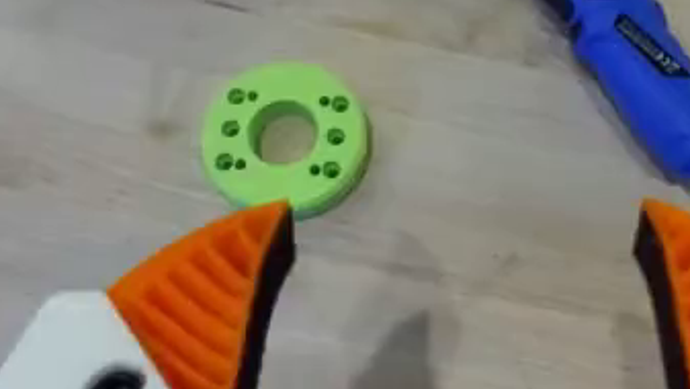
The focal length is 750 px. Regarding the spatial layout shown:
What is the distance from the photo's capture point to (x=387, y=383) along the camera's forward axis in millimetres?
408

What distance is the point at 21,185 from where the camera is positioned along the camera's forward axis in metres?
0.439

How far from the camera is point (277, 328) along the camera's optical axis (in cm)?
41.5

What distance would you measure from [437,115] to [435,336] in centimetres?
12.4

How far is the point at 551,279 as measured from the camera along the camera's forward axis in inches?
16.04

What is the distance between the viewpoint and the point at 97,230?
17.02 inches

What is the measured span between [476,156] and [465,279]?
0.070 meters

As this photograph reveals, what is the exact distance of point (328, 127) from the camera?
40.8 centimetres

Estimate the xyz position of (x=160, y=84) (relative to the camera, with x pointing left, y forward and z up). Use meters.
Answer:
(0.103, 0.441, 0.063)

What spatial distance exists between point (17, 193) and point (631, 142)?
345 millimetres

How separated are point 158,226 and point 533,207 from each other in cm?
20.8

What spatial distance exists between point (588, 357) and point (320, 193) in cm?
17.2

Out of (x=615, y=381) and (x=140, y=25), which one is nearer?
(x=615, y=381)

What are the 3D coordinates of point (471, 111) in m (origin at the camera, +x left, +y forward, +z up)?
(-0.073, 0.424, 0.048)

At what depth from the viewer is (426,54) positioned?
1.414 ft

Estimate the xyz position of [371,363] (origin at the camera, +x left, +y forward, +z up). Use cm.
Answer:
(-1.5, 41.0, -9.2)

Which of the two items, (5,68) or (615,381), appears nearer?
(615,381)

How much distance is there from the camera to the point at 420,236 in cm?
41.7

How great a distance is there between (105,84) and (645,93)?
298 mm

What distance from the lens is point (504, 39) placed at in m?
0.429
